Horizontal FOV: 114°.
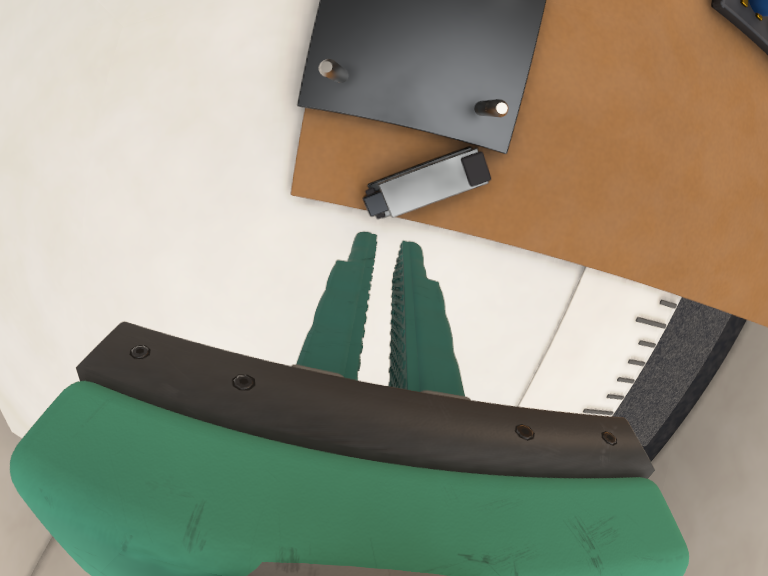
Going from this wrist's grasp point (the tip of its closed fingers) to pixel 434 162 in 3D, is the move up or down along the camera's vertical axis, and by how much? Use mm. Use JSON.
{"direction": "up", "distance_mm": 79}

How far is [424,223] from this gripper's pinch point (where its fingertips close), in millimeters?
123

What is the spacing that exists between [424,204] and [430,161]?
0.035 meters

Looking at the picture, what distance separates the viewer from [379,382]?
408 millimetres

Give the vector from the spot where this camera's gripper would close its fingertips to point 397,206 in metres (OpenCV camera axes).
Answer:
(0.010, -0.047, 0.089)

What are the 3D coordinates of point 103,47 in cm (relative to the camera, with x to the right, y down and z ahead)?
(-27.4, -23.5, 25.4)

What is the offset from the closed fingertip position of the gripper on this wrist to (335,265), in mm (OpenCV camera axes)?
(-20, 8, -53)

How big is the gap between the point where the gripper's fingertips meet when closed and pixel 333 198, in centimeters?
12.7

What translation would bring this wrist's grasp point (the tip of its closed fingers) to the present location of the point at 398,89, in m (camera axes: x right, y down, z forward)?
(0.010, -0.133, 0.057)

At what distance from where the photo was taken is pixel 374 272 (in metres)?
0.351

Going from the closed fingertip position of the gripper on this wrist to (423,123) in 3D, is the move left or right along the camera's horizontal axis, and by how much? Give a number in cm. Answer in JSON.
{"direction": "right", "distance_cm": 2.9}

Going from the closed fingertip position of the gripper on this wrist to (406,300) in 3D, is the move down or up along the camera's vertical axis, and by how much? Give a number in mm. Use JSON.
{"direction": "down", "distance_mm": 21}

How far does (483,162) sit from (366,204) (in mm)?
96

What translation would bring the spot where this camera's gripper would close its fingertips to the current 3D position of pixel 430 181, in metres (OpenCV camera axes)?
(0.035, -0.065, 0.079)

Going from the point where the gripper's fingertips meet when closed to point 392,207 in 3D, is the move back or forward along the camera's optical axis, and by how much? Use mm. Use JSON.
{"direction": "forward", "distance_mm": 89}

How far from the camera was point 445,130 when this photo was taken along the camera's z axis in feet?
0.909

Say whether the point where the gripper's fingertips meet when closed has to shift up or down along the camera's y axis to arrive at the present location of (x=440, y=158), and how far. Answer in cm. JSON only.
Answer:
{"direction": "up", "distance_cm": 8.5}

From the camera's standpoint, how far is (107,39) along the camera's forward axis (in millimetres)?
251

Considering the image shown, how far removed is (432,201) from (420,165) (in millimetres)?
31

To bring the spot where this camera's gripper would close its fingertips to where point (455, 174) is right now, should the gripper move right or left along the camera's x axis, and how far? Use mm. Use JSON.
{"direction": "right", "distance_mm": 54}
